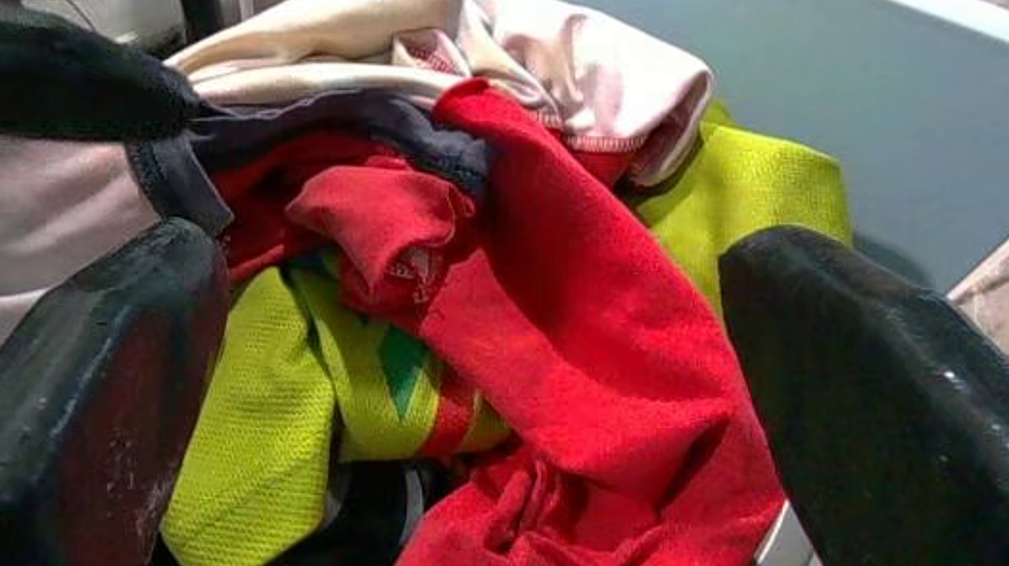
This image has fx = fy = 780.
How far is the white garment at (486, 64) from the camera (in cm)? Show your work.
Physical span ≈ 18.8 cm
Edge pixels: (248, 19), (704, 105)
Apparent span = √((704 - 248)² + (105 - 19)²) = 464 px
Distance = focal length · physical span / apparent span = 780 · 18.8 / 464 = 31.6 cm
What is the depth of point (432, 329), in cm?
24.9
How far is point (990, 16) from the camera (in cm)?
32.8
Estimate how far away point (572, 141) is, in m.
0.320
